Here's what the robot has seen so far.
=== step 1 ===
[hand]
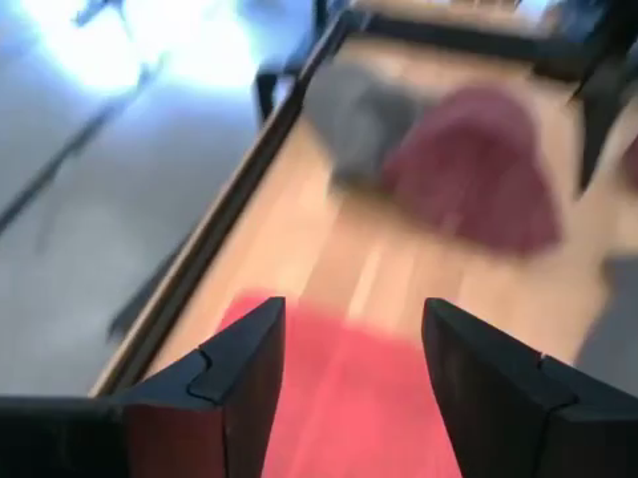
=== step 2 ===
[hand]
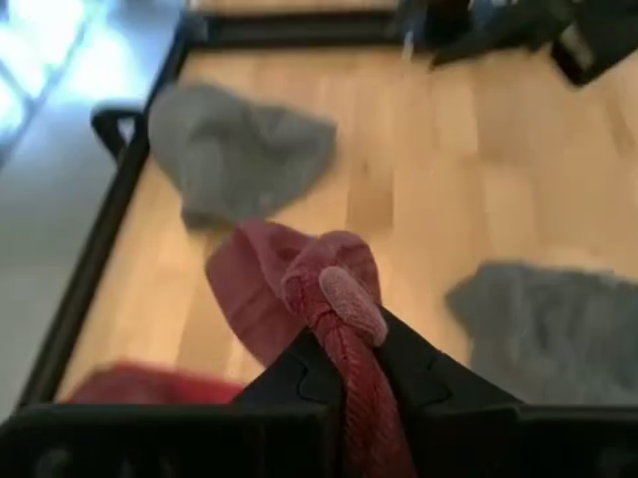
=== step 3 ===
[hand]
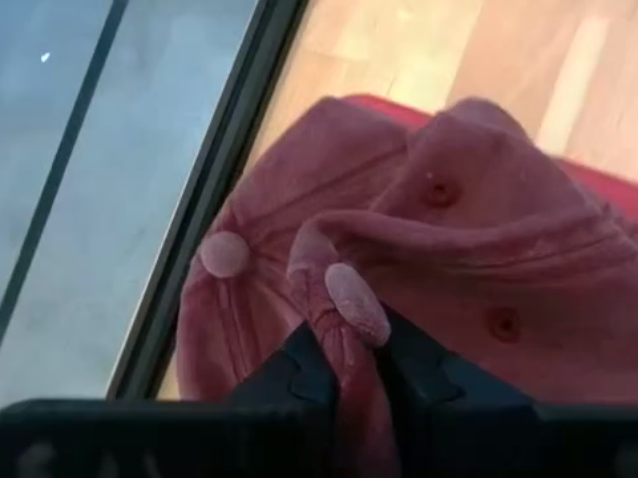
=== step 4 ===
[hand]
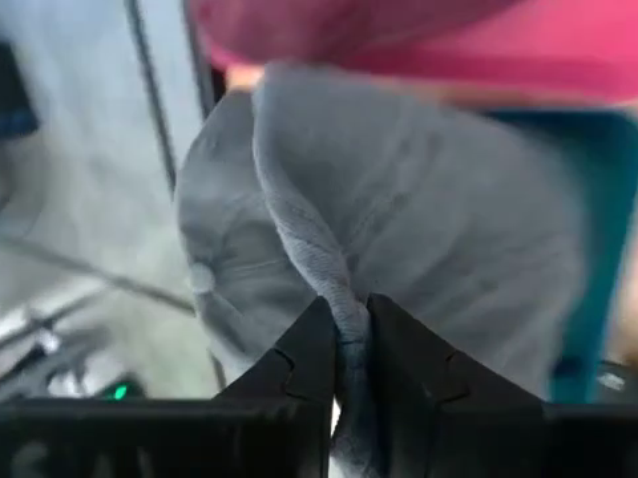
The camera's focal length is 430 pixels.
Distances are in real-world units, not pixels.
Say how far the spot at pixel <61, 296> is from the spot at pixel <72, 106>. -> The actual distance between the spot at pixel <61, 296> and the spot at pixel <72, 106> is close to 1.48 metres.
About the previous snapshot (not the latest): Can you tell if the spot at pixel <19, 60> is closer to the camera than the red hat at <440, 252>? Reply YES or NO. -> NO
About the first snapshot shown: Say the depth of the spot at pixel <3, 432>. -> The z-distance from the camera to the spot at pixel <3, 432> is 0.03 metres.
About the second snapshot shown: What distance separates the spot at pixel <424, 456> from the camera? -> The camera sees the spot at pixel <424, 456> at a depth of 0.06 metres.
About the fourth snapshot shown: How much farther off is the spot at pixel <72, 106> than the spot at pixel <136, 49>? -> The front-to-back separation from the spot at pixel <136, 49> back to the spot at pixel <72, 106> is 0.37 metres.
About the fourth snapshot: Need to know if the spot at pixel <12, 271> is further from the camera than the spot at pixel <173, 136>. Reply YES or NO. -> YES
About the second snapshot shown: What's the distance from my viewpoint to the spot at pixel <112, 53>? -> The distance between the lens and the spot at pixel <112, 53> is 2.13 metres.
